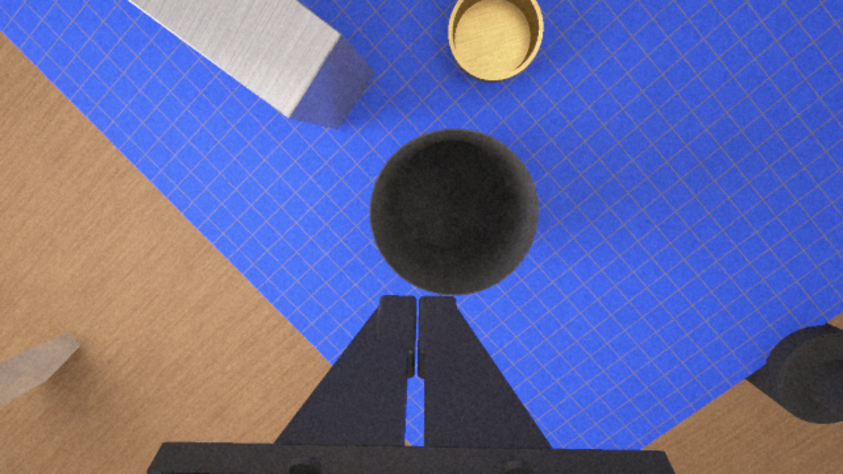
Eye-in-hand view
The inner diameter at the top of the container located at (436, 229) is 100 mm.
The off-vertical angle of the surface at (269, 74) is 90°.
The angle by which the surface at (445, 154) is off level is 0°.
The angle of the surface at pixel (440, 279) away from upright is 0°.
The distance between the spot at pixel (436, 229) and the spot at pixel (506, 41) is 172 mm.
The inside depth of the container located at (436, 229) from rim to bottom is 131 mm.
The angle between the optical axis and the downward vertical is 12°.
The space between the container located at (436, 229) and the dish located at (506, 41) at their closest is 48 mm.
